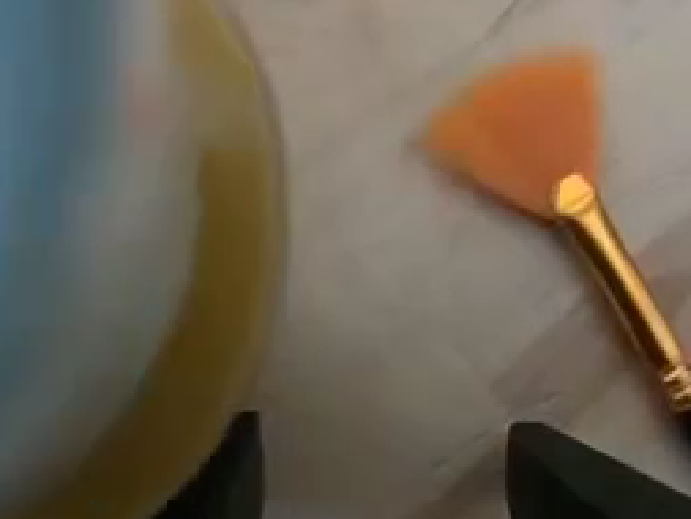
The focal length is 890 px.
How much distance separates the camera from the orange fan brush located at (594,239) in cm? 10.4
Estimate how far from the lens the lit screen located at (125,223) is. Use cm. Not in the image.
